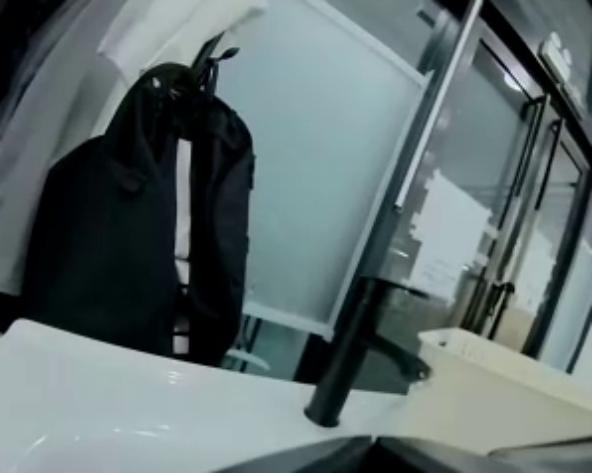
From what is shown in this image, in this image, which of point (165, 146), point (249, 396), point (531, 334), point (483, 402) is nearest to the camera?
point (483, 402)

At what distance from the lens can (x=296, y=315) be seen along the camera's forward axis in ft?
3.924

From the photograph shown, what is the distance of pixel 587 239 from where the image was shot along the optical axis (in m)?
1.892

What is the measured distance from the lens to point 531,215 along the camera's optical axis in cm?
147.3

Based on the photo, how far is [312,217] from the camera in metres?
1.187

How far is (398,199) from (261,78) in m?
0.691

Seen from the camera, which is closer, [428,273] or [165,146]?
[165,146]

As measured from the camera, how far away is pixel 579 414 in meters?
0.148

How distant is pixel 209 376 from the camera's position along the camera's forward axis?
31.6cm

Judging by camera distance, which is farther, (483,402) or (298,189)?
(298,189)

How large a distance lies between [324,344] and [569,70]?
7.626 feet

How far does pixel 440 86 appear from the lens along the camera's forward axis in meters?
1.185

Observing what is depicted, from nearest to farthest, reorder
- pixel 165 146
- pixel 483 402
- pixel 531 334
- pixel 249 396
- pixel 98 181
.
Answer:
pixel 483 402
pixel 249 396
pixel 98 181
pixel 165 146
pixel 531 334

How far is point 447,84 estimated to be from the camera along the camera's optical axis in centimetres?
117.7

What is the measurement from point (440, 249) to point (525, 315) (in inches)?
40.08

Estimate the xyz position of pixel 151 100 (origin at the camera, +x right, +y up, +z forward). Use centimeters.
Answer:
(-20.7, 19.3, 41.4)

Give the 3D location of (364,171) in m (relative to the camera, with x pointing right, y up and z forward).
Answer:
(0.278, 0.275, 1.233)

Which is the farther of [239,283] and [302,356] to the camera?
[302,356]

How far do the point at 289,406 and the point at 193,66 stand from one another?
620 mm

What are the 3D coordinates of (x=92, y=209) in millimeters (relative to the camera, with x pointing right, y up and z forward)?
(-248, 38, 352)

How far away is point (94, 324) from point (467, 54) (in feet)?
5.642

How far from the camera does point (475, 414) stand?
0.209 m

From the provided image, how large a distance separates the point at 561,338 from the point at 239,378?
285.5cm
